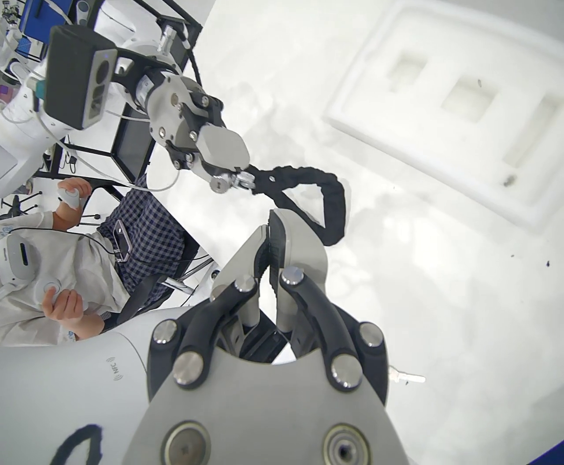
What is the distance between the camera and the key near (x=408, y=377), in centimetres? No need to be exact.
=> 31
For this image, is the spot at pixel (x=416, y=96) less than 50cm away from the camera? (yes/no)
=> yes
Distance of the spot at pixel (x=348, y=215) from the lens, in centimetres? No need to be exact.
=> 35
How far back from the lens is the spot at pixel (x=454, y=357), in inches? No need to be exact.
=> 11
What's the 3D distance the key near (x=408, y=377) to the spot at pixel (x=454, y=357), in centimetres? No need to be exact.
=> 8
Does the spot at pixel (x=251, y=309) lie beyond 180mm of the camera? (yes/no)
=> no
